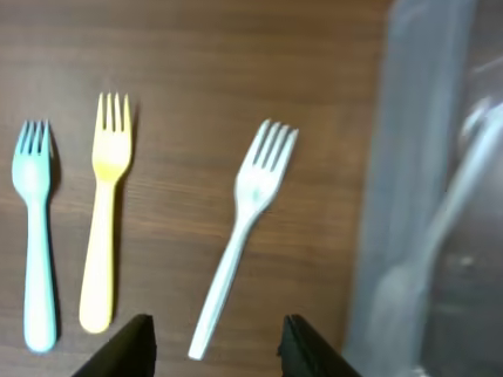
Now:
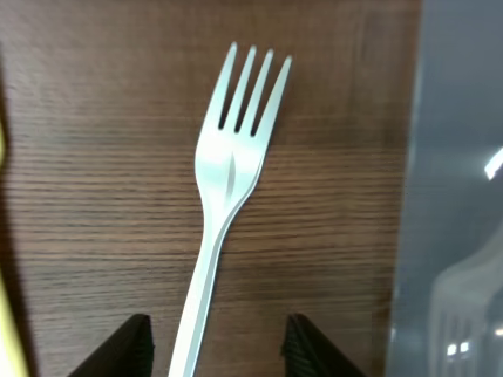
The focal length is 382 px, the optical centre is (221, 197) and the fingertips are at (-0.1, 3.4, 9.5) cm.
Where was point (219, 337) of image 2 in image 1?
[237, 302]
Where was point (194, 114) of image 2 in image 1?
[239, 154]
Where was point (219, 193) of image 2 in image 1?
[248, 203]
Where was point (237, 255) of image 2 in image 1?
[255, 245]
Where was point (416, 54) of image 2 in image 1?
[372, 137]
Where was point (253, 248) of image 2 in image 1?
[265, 242]
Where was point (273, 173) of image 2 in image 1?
[282, 195]
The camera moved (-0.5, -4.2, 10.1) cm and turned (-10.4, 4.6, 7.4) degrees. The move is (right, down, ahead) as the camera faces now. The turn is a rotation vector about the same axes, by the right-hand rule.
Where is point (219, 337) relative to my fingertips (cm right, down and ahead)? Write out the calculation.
Match in image 1: (237, 302)
Lens distortion: small
With the camera's turn undone = (237, 302) rotated by (10.4, -4.6, -7.4) degrees = (215, 229)
Shift in y = 229 - 337 = -108 px
Pixels from centre = 229 - 197 = 32 px
Depth = (focal length · move down - pixels from centre · move ahead) / shift = (382 · (-4.2) - 32 · 10.1) / (-108) = (-1604.4 - 323.2) / (-108) = -1927.6 / (-108) = 17.8 cm
Right of the camera = (x - centre x) · depth / focal length = (219 - 221) · 17.8 / 382 = -0.1 cm
Down from the camera = (y - centre y) · depth / focal length = (337 - 197) · 17.8 / 382 = 6.5 cm
From the fingertips = (right, down, depth) - fingertips = (-0.1, 6.5, 17.8) - (-0.1, 3.4, 9.5) = (0.0, 3.1, 8.3) cm
If I closed now, would that point be between the fingertips? no
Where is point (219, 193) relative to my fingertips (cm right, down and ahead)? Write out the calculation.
Match in image 1: (248, 203)
Lens distortion: small
With the camera's turn undone = (248, 203) rotated by (10.4, -4.6, -7.4) degrees = (213, 132)
Shift in y = 132 - 193 = -61 px
Pixels from centre = 132 - 197 = -65 px
Depth = (focal length · move down - pixels from centre · move ahead) / shift = (382 · (-4.2) - (-65) · 10.1) / (-61) = (-1604.4 - (-656.5)) / (-61) = -947.9 / (-61) = 15.5 cm
Right of the camera = (x - centre x) · depth / focal length = (219 - 221) · 15.5 / 382 = -0.1 cm
Down from the camera = (y - centre y) · depth / focal length = (193 - 197) · 15.5 / 382 = -0.2 cm
From the fingertips = (right, down, depth) - fingertips = (-0.1, -0.2, 15.5) - (-0.1, 3.4, 9.5) = (0.0, -3.6, 6.0) cm
If I closed now, would that point be between the fingertips? no
